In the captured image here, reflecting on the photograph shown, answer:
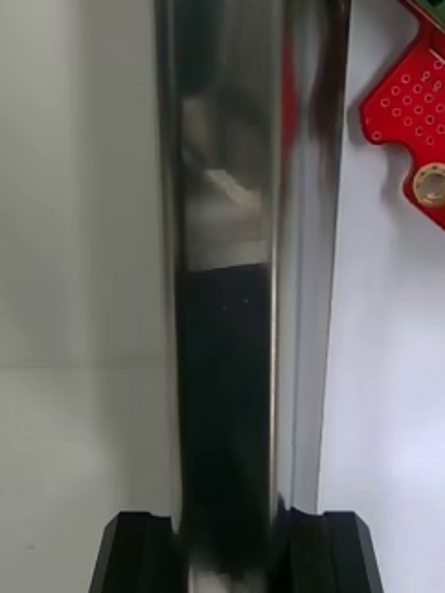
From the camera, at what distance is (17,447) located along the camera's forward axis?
0.383 ft

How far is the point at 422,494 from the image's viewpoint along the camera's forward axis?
0.129 meters

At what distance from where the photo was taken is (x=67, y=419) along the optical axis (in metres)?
0.114

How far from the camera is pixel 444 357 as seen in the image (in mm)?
116

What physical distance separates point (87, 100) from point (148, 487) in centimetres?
6.3

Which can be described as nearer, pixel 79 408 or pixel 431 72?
pixel 431 72

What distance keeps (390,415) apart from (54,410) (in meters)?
0.053

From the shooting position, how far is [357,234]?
10.5 cm

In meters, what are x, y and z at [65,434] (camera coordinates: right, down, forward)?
(-0.024, 0.020, 0.115)

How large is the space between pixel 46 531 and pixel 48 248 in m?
0.051

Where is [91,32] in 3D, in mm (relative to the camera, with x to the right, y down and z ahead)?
(-17, -33, 88)

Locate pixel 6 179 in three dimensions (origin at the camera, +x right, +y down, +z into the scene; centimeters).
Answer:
(-2.9, -1.6, 9.6)

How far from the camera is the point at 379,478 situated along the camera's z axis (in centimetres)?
12.6

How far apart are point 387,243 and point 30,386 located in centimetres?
5.7

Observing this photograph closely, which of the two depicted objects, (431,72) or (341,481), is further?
(341,481)

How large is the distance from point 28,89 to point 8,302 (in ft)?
0.101

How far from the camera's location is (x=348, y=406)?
119 millimetres

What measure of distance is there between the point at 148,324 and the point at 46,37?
43mm

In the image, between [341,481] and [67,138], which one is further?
[341,481]

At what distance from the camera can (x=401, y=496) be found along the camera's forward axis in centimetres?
12.9

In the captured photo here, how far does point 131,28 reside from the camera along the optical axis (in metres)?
0.088
